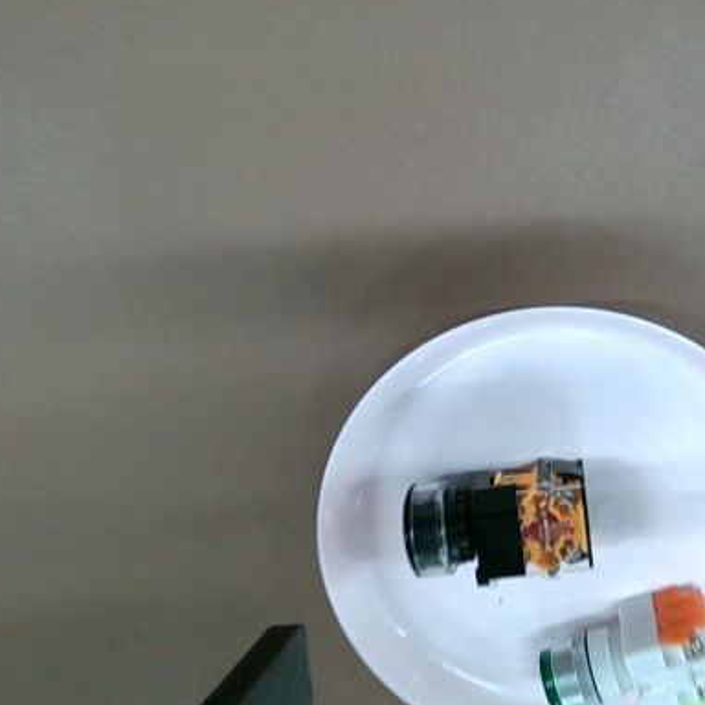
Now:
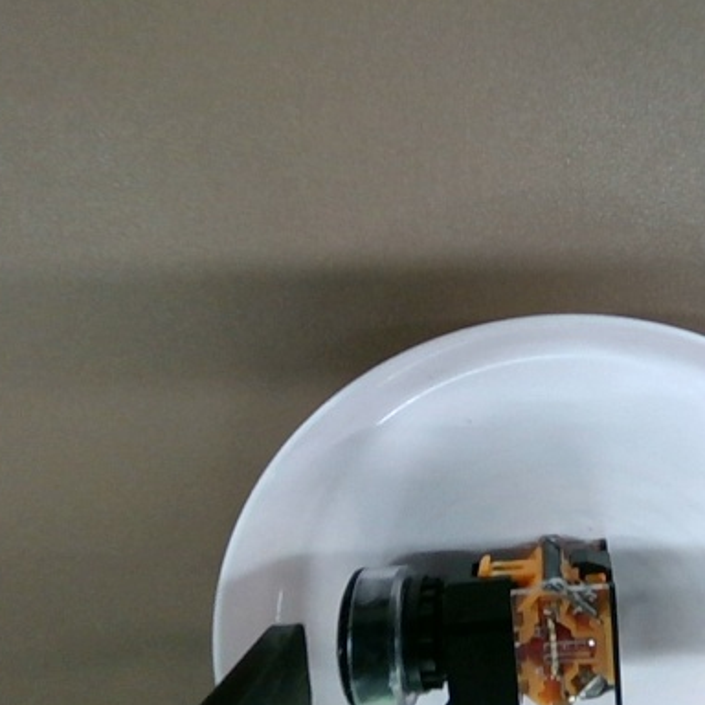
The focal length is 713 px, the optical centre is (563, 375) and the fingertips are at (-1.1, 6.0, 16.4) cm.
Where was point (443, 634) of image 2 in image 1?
[472, 521]
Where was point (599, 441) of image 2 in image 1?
[574, 390]
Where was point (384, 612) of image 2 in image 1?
[432, 510]
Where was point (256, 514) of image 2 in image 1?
[340, 451]
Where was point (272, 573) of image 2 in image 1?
[353, 489]
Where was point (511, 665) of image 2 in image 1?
[518, 540]
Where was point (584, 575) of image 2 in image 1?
[565, 481]
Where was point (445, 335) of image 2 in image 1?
[467, 322]
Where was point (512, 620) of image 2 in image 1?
[518, 511]
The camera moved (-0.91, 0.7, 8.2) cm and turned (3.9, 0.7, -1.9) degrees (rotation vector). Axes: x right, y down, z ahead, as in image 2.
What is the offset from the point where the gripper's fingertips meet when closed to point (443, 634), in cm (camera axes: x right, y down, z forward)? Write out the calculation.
In image 1: (472, 521)
Lens distortion: small
Without the rotation = (472, 521) rotated by (-3.9, -0.7, 1.9) degrees = (456, 569)
Disparity in y = 569 - 634 = -65 px
Pixels from centre = 569 - 375 = 194 px
Depth = (focal length * move down - pixels from centre * move ahead) / disparity = (713 * 0.7 - 194 * 8.2) / (-65) = (499.1 - 1590.8) / (-65) = -1091.7 / (-65) = 16.8 cm
Right of the camera = (x - centre x) * depth / focal length = (443 - 563) * 16.8 / 713 = -2.8 cm
Down from the camera = (y - centre y) * depth / focal length = (634 - 375) * 16.8 / 713 = 6.1 cm
From the fingertips = (right, down, depth) - fingertips = (-2.8, 6.1, 16.8) - (-1.1, 6.0, 16.4) = (-1.7, 0.1, 0.4) cm
Is that point where the fingertips would close? yes
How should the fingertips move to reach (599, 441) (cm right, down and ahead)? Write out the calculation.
In image 1: (574, 390)
Lens distortion: small
Without the rotation = (574, 390) rotated by (-3.9, -0.7, 1.9) degrees = (564, 439)
Disparity in x = 564 - 599 = -35 px
Pixels from centre = 564 - 563 = 1 px
Depth = (focal length * move right - pixels from centre * move ahead) / disparity = (713 * (-0.91) - 1 * 8.2) / (-35) = (-648.83 - 8.2) / (-35) = -657.03 / (-35) = 18.8 cm
Right of the camera = (x - centre x) * depth / focal length = (599 - 563) * 18.8 / 713 = 0.9 cm
Down from the camera = (y - centre y) * depth / focal length = (441 - 375) * 18.8 / 713 = 1.7 cm
From the fingertips = (right, down, depth) - fingertips = (0.9, 1.7, 18.8) - (-1.1, 6.0, 16.4) = (2.0, -4.3, 2.4) cm
Is that point where the fingertips would close? no
